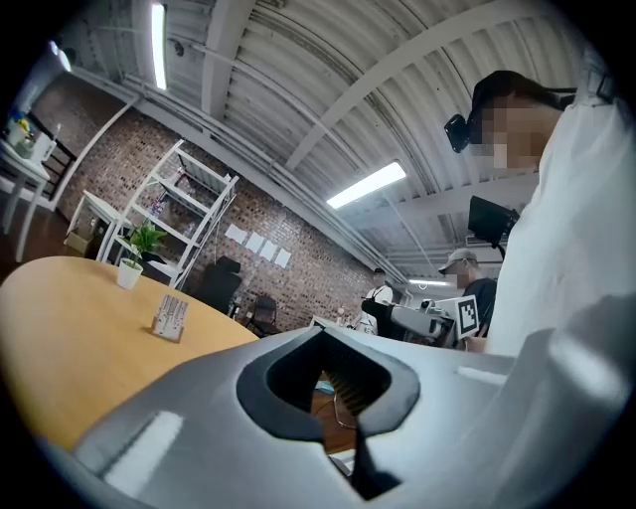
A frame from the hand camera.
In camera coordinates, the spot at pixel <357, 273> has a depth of 385.4 centimeters.
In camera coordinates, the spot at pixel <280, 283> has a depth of 277.0 centimeters.
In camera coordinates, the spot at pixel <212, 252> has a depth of 208.9 centimeters.
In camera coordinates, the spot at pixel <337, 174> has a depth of 237.0 centimeters.
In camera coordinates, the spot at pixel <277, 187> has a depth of 271.5 centimeters.
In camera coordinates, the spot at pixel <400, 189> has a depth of 213.9 centimeters.
